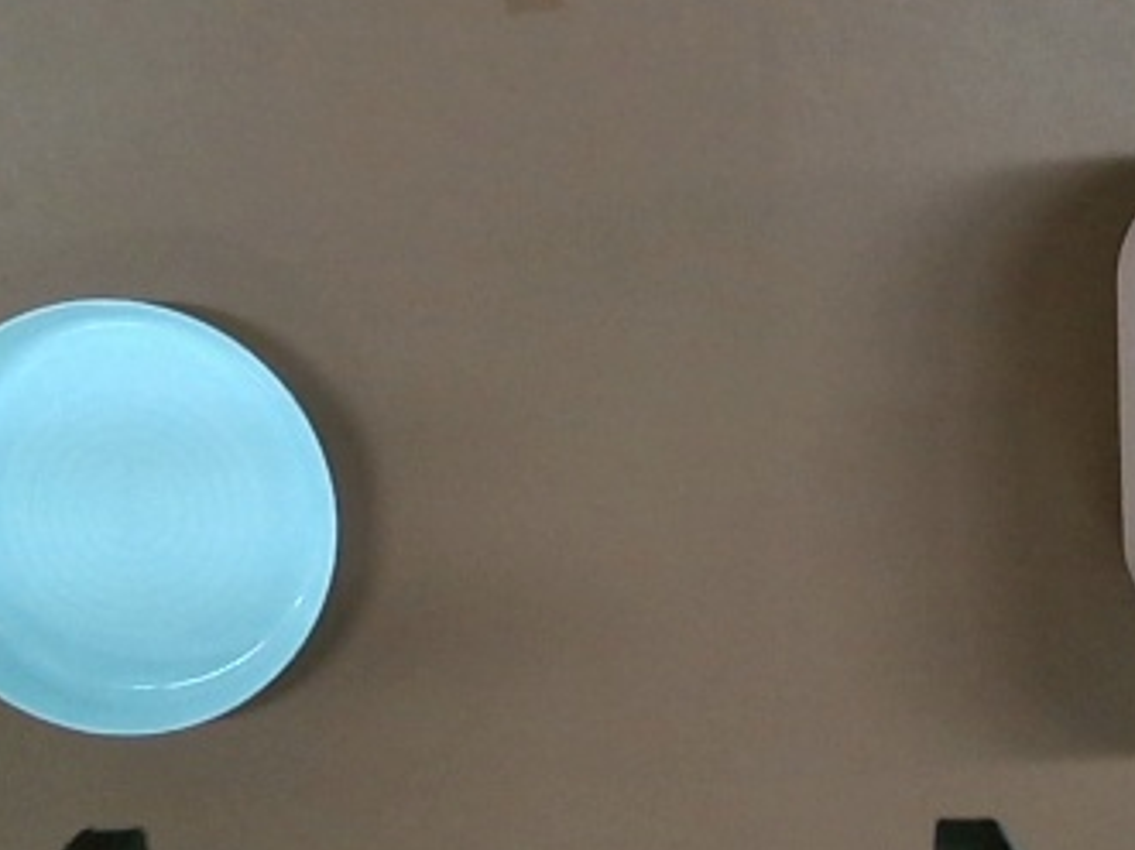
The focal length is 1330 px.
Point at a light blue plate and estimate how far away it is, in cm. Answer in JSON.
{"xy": [111, 481], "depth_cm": 56.3}
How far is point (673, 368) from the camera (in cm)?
55.4
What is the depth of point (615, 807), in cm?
57.9
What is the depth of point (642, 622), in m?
0.568
